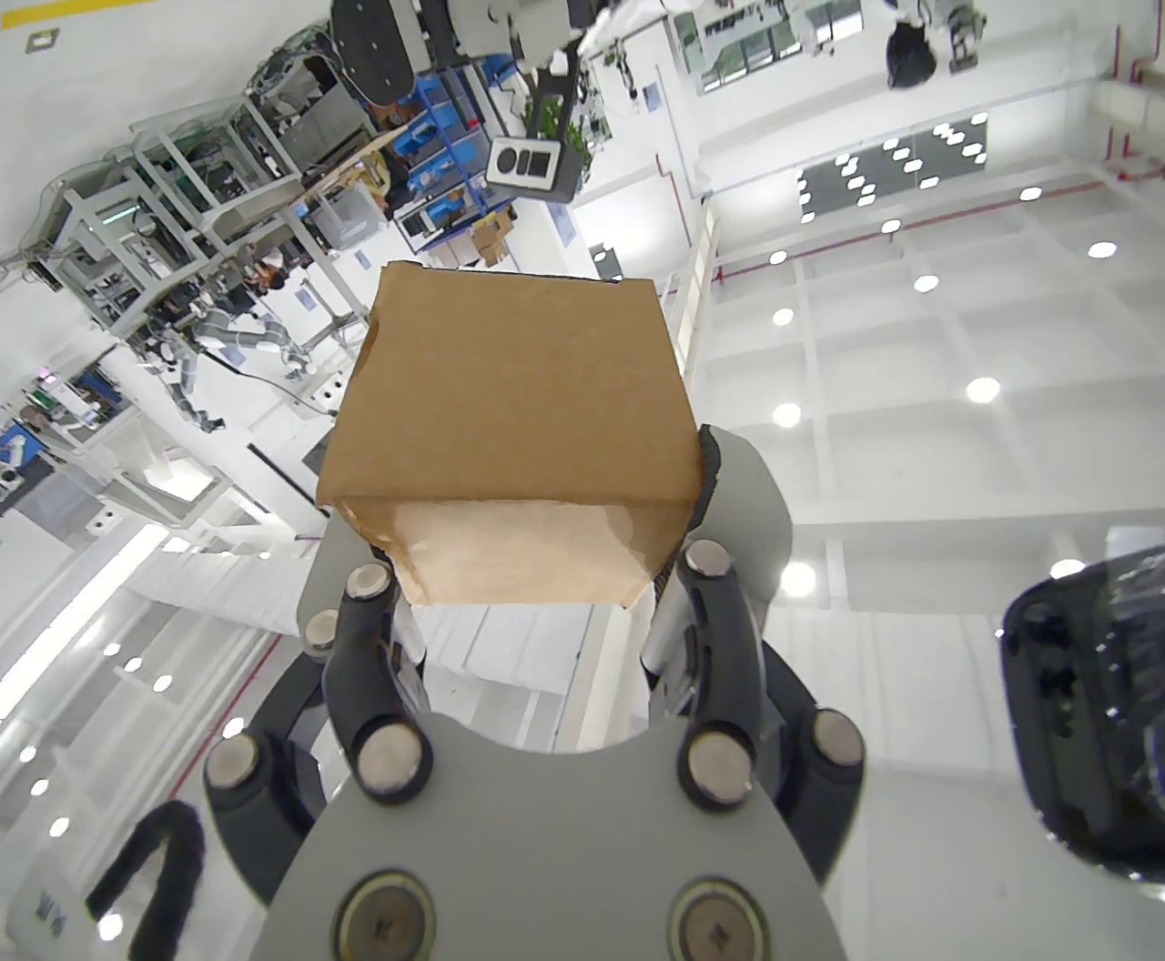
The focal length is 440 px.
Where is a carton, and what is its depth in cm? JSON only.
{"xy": [508, 410], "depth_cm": 9.9}
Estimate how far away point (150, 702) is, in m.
4.378
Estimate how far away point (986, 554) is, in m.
3.396
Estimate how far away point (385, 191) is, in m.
3.678
